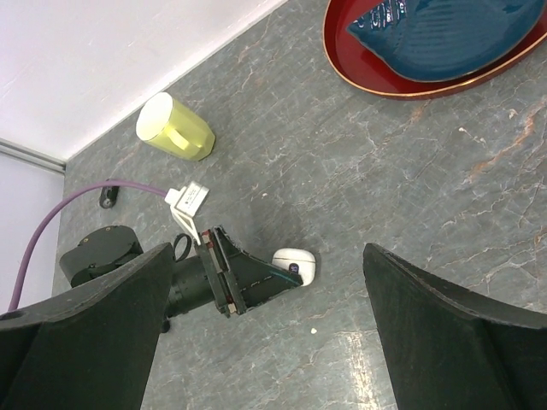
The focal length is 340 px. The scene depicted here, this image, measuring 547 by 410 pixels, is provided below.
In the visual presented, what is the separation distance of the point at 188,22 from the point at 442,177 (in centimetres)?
55.1

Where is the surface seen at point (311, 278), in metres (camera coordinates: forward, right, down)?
(0.410, 0.049, 0.090)

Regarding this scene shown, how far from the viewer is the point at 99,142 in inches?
32.94

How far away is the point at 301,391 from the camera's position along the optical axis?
0.39 m

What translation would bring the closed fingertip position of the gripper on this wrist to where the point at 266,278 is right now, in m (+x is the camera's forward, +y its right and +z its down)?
(0.235, -0.005, 0.063)

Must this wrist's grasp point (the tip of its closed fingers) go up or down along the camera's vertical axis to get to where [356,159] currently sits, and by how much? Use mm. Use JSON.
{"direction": "up", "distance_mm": 81}

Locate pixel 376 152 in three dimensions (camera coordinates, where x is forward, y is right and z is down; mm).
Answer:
(420, 132, -67)

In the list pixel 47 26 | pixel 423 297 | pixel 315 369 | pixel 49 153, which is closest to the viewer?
pixel 423 297

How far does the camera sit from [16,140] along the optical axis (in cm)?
85.1

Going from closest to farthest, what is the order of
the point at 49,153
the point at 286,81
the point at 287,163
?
1. the point at 287,163
2. the point at 286,81
3. the point at 49,153

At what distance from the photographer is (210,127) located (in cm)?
61.1

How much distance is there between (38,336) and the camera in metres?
0.06

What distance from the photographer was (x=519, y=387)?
0.06m

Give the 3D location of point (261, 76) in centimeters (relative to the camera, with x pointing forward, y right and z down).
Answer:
(57.6, -1.7, -22.4)

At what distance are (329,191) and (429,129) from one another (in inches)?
5.53

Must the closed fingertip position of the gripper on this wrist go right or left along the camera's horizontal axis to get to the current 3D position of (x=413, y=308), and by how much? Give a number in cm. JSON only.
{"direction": "right", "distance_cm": 4.3}

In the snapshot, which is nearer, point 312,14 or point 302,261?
point 302,261

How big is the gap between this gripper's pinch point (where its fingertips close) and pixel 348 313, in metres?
0.27

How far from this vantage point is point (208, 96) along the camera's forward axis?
64.0 centimetres

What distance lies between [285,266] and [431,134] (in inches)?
9.26

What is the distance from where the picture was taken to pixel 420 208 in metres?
0.37

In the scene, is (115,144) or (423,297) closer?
(423,297)

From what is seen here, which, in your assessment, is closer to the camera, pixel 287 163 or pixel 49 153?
pixel 287 163

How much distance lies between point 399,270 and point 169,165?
1.962 feet

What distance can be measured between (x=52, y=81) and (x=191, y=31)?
329mm

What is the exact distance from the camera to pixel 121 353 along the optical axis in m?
0.10
